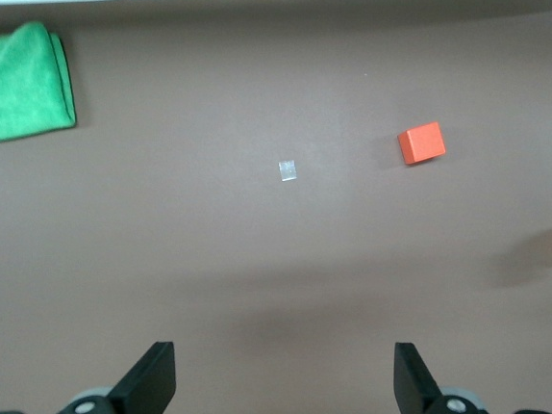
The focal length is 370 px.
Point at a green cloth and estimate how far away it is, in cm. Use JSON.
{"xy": [32, 81], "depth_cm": 55.5}
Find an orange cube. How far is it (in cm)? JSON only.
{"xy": [421, 142], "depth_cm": 55.5}
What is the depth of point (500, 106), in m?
0.607
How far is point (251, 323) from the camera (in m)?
0.600
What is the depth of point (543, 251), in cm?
61.7
